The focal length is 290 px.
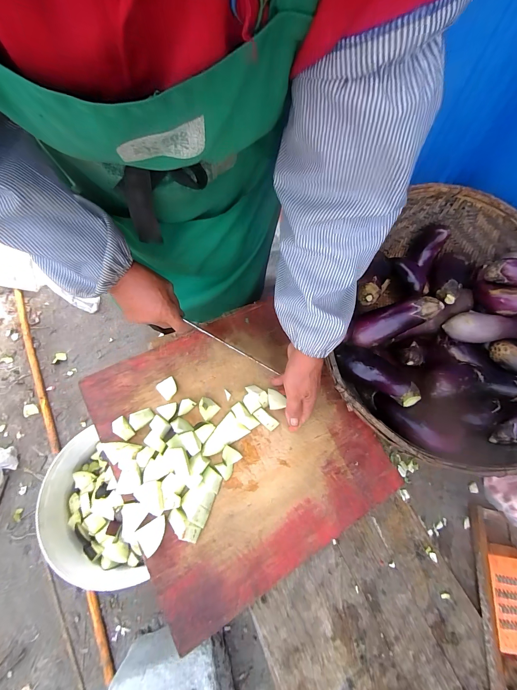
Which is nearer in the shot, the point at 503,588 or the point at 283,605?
the point at 283,605

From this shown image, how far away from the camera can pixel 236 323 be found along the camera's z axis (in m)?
0.554

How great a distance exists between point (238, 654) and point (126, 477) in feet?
2.529

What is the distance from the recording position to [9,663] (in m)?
0.762

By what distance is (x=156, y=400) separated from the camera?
48.1cm

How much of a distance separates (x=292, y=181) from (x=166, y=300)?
226mm

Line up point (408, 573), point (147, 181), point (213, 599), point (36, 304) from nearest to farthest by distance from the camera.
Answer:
point (147, 181) < point (213, 599) < point (408, 573) < point (36, 304)

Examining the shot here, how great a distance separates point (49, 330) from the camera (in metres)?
1.135

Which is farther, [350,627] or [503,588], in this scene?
[503,588]

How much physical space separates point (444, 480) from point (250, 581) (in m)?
0.394

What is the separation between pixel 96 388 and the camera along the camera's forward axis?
47.4 centimetres

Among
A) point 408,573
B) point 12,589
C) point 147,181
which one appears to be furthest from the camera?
point 12,589

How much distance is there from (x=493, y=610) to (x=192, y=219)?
2.554 ft

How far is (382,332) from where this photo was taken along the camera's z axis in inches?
19.47

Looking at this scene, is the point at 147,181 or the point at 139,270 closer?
the point at 147,181

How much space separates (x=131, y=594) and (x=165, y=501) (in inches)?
27.14

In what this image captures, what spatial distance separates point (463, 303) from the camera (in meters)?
0.552

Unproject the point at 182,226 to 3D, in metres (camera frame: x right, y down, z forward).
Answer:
(-0.116, -0.180, 0.439)

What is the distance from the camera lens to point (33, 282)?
1206mm

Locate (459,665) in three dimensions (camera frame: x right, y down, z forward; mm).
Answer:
(308, 489, 443)

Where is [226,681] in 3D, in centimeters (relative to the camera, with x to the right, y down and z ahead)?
(-7.4, 78.6, 67.7)

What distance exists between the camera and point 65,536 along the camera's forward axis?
2.015ft

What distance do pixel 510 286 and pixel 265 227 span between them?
463 mm
